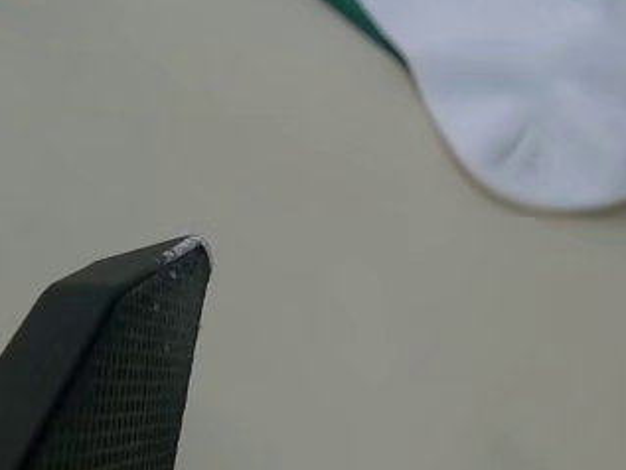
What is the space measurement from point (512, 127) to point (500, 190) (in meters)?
0.026

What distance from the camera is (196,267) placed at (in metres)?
0.101

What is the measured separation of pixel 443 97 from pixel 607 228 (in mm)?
66

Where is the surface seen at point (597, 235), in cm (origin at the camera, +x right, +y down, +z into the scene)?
(8.5, 0.0, 22.4)

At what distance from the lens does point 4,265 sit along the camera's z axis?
0.174 metres

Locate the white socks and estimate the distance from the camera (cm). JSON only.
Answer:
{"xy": [512, 52], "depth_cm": 25.7}

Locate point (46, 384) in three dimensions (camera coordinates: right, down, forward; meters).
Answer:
(-0.021, 0.012, 0.067)

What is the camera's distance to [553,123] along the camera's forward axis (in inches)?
9.56

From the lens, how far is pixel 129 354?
78 mm

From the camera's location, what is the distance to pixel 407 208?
0.214 m

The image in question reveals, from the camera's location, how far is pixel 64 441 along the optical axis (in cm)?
6.5

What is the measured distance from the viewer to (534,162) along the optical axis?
0.762 ft

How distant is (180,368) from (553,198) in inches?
6.30

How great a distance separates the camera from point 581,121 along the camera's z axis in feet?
0.804
